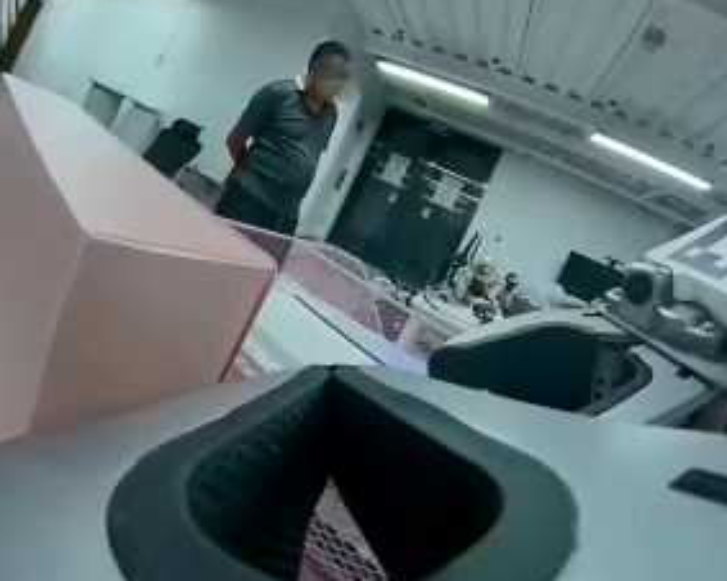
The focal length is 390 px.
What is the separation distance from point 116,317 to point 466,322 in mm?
2092

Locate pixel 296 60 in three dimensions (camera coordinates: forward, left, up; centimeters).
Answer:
(301.4, 58.7, 203.9)

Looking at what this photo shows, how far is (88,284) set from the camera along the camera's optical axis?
7.6 centimetres

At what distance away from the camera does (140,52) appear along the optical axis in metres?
3.261

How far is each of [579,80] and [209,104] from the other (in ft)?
11.328

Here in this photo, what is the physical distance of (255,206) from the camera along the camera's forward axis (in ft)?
5.451

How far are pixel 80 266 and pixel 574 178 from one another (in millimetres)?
5195

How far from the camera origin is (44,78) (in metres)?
3.518

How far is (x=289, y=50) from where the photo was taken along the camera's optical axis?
3011mm

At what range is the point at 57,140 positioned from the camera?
0.113m

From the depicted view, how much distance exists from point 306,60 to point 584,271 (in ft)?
13.177

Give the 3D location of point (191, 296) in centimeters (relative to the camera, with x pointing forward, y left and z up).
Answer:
(9.8, 4.5, -0.3)

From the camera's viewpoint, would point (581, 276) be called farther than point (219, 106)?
Yes

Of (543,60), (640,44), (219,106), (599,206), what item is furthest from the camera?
(599,206)

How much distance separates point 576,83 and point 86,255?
389.5cm

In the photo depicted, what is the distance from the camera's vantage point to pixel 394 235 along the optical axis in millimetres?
4813

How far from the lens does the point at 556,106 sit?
325.3 centimetres

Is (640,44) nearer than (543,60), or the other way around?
(640,44)

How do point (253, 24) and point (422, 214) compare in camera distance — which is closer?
point (253, 24)

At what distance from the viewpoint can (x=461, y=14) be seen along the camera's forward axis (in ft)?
8.541

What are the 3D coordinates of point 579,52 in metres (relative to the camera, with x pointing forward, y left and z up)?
(2.453, -1.750, 1.730)

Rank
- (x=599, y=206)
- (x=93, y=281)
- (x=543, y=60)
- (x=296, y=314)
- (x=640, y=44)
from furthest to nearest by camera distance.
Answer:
(x=599, y=206) → (x=543, y=60) → (x=640, y=44) → (x=296, y=314) → (x=93, y=281)

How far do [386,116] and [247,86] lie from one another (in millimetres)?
2046
